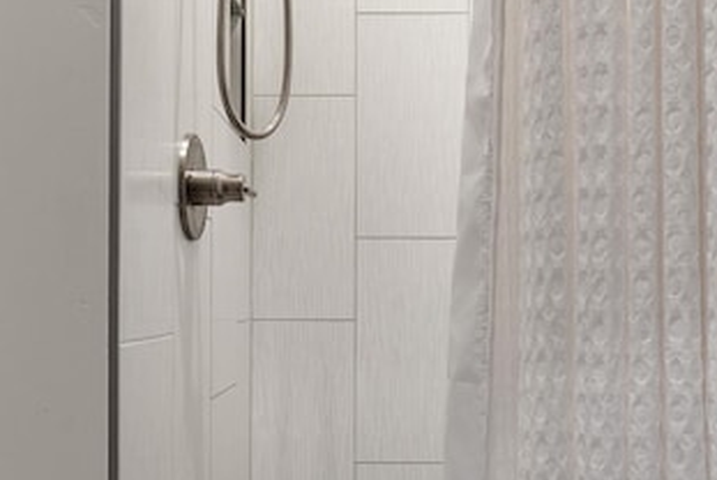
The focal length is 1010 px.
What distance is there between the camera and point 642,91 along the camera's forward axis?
3.02ft

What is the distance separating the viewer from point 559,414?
92 cm

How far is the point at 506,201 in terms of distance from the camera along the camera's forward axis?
38.9 inches

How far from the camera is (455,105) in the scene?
1.77m

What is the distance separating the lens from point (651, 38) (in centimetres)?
93

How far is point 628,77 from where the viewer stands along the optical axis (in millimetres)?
926

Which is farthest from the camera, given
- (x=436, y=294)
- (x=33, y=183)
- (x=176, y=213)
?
(x=436, y=294)

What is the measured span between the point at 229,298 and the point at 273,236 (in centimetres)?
26

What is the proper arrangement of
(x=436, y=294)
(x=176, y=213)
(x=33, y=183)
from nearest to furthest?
(x=33, y=183) → (x=176, y=213) → (x=436, y=294)

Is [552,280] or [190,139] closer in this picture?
[552,280]

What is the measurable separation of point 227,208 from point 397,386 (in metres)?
0.46

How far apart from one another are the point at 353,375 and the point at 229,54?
23.0 inches

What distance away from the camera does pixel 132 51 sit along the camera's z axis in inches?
35.8

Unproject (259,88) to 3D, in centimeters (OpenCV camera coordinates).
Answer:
(-17, -26, 178)

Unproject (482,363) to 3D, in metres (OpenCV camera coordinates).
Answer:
(0.12, 0.12, 0.97)

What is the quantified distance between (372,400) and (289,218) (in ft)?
1.15

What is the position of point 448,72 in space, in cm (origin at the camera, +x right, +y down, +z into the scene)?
(16, -29, 177)

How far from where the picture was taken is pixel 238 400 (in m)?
1.62

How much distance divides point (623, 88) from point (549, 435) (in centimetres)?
32

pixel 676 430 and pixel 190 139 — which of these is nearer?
pixel 676 430

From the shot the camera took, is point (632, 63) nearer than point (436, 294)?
Yes

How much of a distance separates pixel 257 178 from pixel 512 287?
89 centimetres

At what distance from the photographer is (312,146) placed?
5.84 ft
